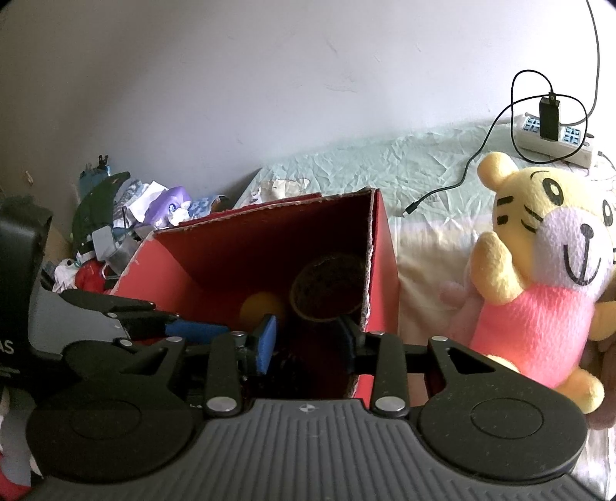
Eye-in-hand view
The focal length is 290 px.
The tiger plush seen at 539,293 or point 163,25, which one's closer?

the tiger plush seen at 539,293

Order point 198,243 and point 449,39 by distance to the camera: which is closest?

point 198,243

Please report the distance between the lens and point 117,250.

552 mm

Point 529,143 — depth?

374 mm

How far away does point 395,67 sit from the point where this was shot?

471 mm

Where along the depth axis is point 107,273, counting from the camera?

552 mm

